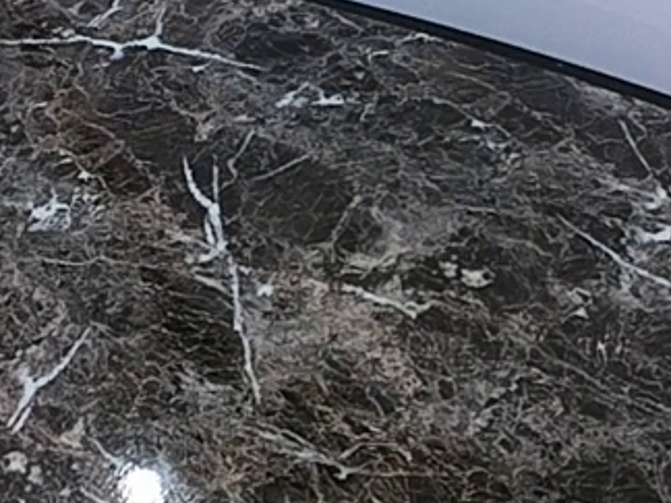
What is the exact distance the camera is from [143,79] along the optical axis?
1.586 feet

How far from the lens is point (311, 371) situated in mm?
342

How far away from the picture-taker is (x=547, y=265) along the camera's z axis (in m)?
0.359

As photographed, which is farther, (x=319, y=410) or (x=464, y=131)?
(x=464, y=131)

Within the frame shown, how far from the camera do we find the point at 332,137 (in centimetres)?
42.9

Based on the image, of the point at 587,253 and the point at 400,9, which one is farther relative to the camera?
the point at 400,9

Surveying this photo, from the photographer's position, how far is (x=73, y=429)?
33.8cm

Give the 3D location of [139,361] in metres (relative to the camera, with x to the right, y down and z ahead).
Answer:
(-0.102, 0.057, 0.356)

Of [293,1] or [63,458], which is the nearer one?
[63,458]

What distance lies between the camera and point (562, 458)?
0.300m

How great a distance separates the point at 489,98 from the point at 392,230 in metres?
0.118

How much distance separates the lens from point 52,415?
344 millimetres

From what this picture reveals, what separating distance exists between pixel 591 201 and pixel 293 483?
22.1 cm

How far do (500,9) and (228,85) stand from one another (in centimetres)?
19.5

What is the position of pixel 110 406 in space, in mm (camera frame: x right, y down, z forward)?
(-115, 78, 343)

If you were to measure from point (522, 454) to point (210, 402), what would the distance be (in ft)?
0.492

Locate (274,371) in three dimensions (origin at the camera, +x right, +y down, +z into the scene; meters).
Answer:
(-0.030, 0.058, 0.344)

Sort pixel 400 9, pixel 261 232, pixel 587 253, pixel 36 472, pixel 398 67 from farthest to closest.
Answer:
pixel 400 9 → pixel 398 67 → pixel 261 232 → pixel 587 253 → pixel 36 472

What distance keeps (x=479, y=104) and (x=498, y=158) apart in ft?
0.152

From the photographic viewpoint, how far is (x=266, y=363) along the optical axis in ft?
1.139

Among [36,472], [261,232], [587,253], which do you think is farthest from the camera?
[261,232]

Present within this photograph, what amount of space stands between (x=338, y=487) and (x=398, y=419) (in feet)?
0.140

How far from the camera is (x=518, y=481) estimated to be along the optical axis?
0.297 m
